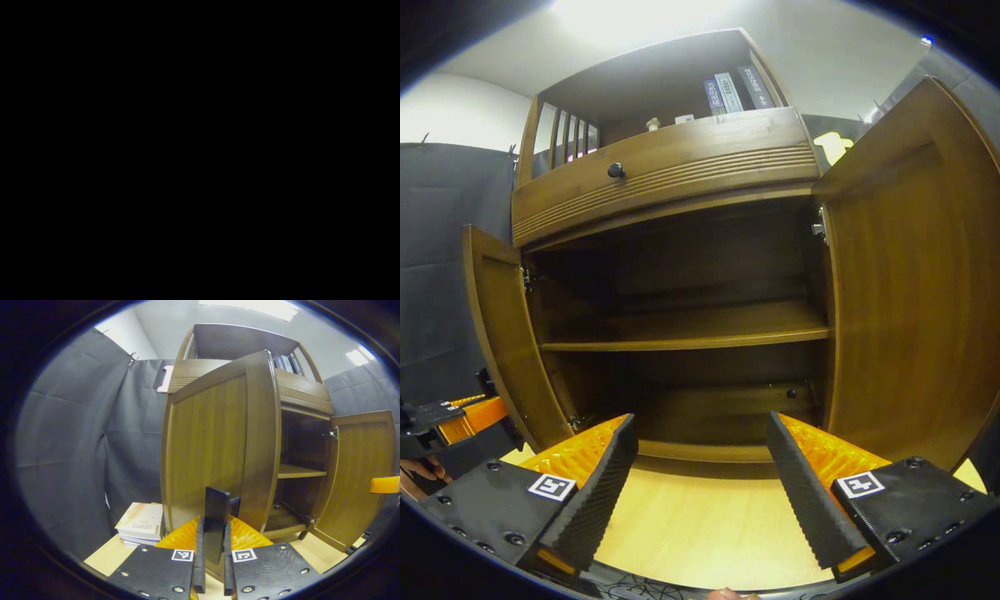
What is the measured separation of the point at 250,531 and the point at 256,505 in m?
0.027

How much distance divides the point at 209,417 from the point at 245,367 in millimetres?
75

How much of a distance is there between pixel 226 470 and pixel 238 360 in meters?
0.139

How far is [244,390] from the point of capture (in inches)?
4.23

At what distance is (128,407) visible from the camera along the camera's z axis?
706mm

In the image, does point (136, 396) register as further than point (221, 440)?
Yes

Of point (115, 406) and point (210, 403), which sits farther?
point (115, 406)

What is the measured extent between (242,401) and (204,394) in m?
0.054

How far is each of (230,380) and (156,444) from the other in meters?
0.657

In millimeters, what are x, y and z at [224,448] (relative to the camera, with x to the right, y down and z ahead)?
(24, -2, 130)

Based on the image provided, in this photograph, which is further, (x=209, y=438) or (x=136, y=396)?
(x=136, y=396)

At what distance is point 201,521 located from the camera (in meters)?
0.113

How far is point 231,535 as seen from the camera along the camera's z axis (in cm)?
7.9

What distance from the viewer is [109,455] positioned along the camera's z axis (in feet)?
2.180

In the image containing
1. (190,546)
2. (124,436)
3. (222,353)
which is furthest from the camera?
(124,436)

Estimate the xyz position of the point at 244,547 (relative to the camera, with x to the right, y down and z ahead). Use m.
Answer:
(0.028, 0.075, 0.063)

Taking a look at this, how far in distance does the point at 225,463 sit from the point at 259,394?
0.264 feet

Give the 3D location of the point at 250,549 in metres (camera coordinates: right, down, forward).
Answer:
(0.030, 0.071, 0.057)

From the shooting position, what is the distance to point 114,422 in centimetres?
68.3

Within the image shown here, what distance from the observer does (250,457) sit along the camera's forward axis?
0.348 ft

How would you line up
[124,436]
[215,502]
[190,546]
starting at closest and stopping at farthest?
[190,546]
[215,502]
[124,436]

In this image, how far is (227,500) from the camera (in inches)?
3.86

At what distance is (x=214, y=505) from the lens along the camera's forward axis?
106mm
